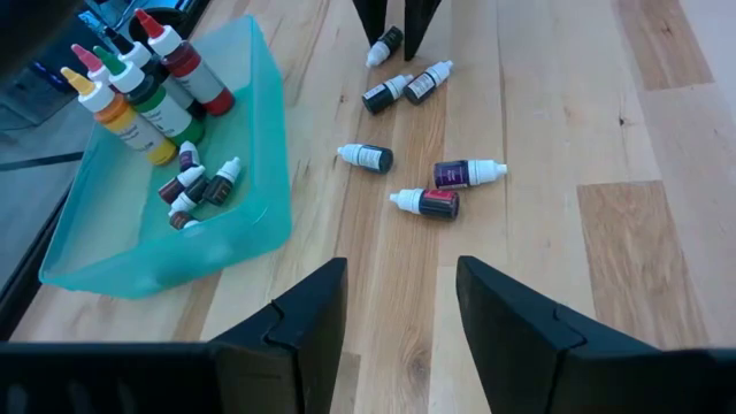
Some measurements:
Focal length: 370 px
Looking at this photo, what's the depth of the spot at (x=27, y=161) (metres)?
2.454
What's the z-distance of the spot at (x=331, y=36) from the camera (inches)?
16.9
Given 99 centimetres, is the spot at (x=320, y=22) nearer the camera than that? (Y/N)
Y
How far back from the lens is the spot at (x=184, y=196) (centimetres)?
34.2
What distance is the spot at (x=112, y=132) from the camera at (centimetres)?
37.6
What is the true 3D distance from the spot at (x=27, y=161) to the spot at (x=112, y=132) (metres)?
2.910
